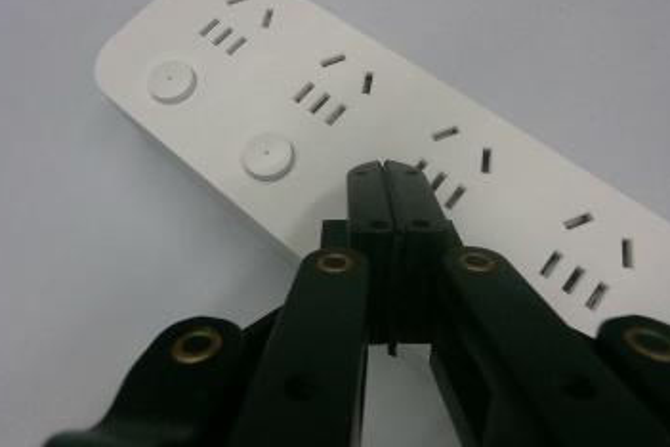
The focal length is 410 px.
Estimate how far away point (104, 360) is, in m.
0.133
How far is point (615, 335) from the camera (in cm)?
6.3
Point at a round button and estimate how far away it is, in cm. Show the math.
Location: (172, 81)
Opposite edges: (155, 98), (187, 65)
Apparent size = √((187 − 155)² + (98 − 65)²) = 46 px
Real size ≈ 1.4 cm
Distance from the camera = focal length × real size ÷ apparent size = 410 × 1.4 ÷ 46 = 12.5 cm
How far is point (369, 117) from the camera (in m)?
0.120
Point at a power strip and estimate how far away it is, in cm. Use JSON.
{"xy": [277, 100], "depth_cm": 12.4}
